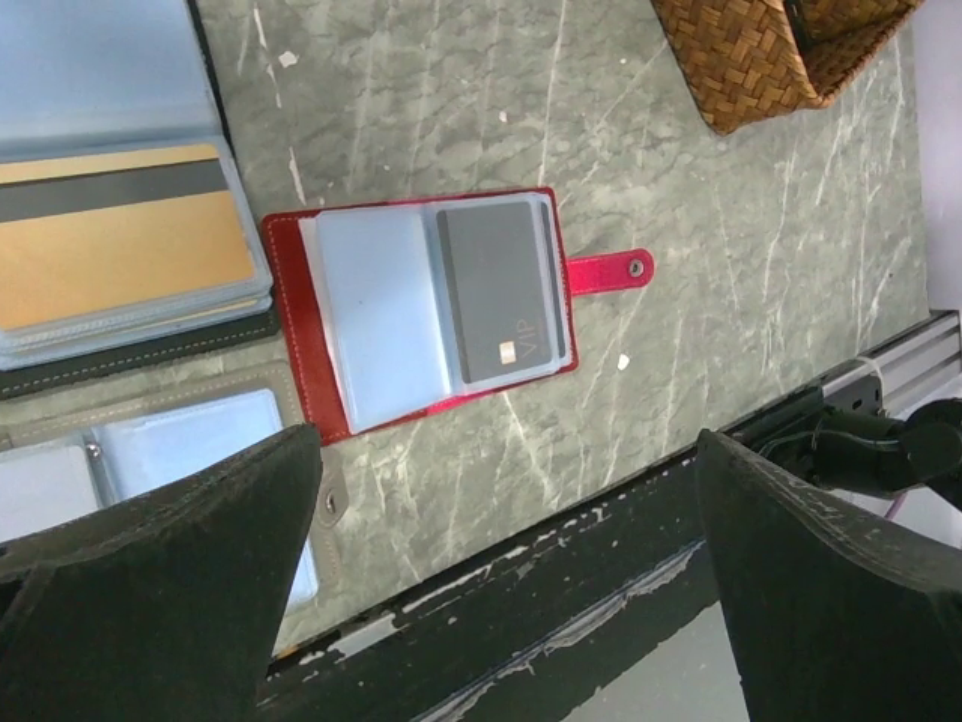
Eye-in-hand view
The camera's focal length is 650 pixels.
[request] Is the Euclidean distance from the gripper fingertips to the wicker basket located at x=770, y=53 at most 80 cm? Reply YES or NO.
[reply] YES
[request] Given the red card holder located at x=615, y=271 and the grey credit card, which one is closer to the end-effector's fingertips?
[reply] the grey credit card
